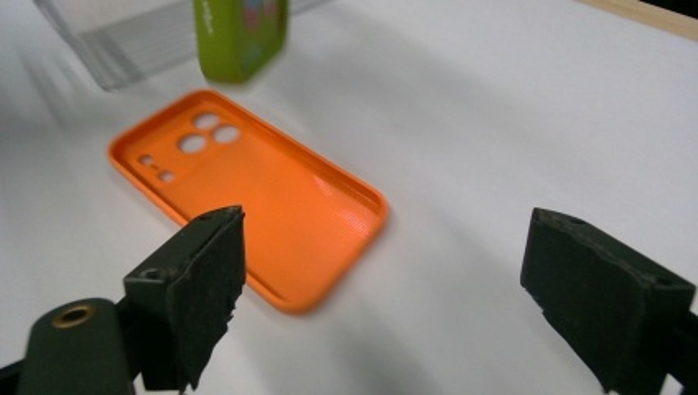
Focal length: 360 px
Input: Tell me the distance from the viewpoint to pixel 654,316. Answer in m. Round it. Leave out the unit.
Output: 0.06
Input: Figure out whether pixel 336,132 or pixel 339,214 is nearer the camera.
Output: pixel 339,214
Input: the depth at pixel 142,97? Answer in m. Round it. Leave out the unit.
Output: 0.25
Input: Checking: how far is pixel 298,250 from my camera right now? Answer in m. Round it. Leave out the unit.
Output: 0.17
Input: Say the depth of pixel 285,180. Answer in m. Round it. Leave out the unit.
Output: 0.20
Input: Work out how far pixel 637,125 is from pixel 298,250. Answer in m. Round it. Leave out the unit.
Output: 0.22
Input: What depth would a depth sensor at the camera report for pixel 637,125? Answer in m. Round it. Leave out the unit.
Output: 0.22
